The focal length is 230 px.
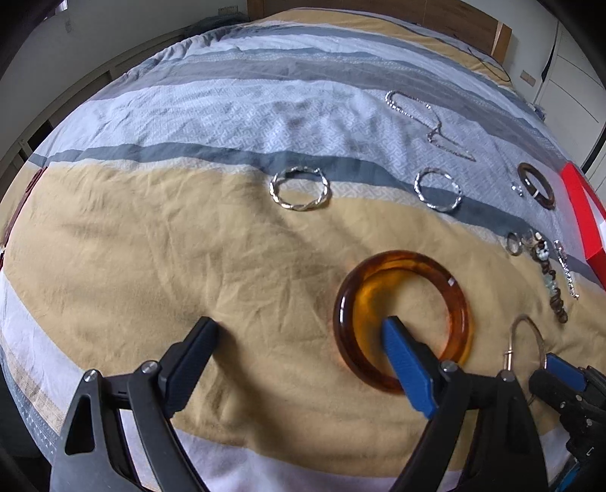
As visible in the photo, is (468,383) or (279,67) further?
(279,67)

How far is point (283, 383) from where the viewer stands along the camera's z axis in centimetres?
9.0

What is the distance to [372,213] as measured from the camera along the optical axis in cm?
13.5

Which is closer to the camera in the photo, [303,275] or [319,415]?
[319,415]

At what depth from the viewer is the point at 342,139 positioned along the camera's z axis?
0.169 meters

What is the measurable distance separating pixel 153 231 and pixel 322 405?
137mm

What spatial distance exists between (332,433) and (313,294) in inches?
2.63

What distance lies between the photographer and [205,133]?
0.179 meters

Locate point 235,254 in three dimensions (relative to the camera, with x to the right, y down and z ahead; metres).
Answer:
(-0.034, 0.000, 0.119)

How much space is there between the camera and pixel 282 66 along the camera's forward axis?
0.287 meters

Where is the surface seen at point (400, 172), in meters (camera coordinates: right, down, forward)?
(0.075, -0.061, 0.155)

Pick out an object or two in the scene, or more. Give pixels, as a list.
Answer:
- amber bangle (403, 318)

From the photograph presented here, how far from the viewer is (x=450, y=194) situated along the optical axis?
0.146m

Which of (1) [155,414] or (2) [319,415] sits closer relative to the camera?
(1) [155,414]

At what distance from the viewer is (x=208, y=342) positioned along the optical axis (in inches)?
3.64

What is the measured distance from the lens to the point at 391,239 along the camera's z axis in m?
0.127

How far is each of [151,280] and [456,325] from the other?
169 millimetres

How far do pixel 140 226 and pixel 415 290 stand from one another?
17.2 centimetres
